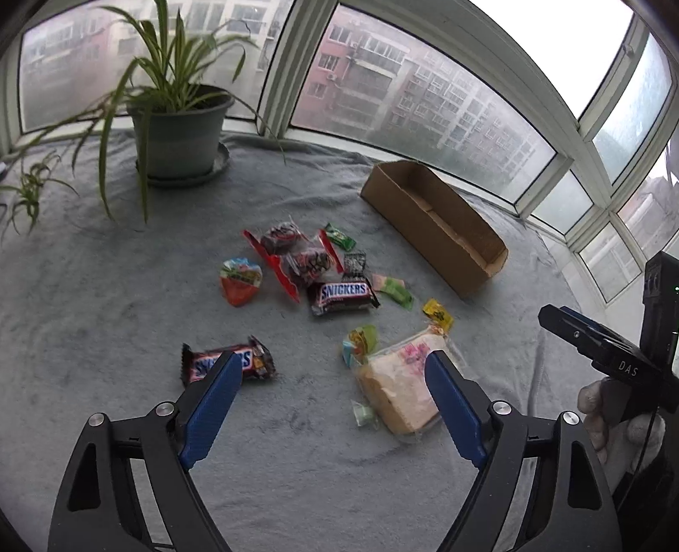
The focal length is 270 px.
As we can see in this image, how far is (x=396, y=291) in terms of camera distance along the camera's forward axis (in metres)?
0.33

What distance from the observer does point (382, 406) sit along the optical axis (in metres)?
0.22

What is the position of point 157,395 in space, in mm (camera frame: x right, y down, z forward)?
(-147, 97, 164)

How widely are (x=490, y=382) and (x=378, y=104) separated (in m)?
0.55

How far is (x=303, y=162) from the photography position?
0.44 meters

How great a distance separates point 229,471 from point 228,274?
0.18 metres

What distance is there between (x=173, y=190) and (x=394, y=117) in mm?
465

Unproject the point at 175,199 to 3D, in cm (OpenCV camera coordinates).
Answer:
(-21.1, -10.1, 28.9)

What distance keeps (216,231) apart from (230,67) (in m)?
0.33

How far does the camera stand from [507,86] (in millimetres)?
396

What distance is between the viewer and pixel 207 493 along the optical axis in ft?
0.44

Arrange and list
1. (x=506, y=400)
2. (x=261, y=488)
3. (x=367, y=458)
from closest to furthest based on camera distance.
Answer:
(x=261, y=488), (x=367, y=458), (x=506, y=400)

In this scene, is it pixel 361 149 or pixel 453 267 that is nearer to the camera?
pixel 453 267

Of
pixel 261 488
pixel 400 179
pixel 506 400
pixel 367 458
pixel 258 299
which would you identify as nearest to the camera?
pixel 261 488

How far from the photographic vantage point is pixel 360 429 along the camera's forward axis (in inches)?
8.41

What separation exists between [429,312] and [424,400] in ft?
0.45

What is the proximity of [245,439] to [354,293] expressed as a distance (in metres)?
0.18

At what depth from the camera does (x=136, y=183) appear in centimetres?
27.8

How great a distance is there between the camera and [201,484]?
0.446 ft

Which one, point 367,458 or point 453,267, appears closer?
point 367,458

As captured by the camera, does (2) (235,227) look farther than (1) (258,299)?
Yes

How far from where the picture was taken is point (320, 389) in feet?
0.74

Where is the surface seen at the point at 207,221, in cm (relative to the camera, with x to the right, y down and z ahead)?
(-15.8, -6.6, 29.0)
